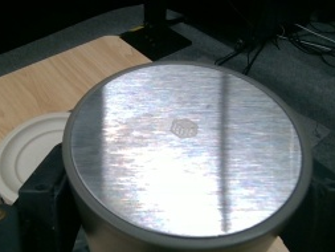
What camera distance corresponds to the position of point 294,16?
170.5cm

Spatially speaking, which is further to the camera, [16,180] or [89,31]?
[89,31]

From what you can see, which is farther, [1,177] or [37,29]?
[37,29]

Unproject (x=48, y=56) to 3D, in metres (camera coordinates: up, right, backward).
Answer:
(0.332, -0.569, -1.335)

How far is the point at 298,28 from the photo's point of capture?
1.786 meters

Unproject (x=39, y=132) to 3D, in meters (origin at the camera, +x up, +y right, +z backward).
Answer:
(-0.004, -0.092, -0.199)

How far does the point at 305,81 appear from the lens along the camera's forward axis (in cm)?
149.2

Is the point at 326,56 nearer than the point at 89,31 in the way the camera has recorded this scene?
No

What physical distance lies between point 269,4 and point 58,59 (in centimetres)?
121.5

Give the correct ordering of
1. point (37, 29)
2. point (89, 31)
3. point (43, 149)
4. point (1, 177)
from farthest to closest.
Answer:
point (89, 31)
point (37, 29)
point (43, 149)
point (1, 177)

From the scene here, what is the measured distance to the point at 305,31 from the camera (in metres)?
1.800

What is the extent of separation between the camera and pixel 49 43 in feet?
4.621

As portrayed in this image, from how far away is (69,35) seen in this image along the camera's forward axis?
57.60 inches

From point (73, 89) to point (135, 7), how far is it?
4.638 ft

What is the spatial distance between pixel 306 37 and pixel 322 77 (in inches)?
14.60

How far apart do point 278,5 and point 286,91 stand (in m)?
0.436

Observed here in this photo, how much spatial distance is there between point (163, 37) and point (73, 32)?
0.480 meters

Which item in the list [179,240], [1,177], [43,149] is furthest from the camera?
[43,149]

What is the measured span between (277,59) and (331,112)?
422 millimetres

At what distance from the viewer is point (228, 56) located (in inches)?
62.02

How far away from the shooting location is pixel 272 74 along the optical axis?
1.513 meters

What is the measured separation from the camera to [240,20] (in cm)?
147.9

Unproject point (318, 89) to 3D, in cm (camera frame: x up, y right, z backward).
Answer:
(17.4, 72.3, -145.3)
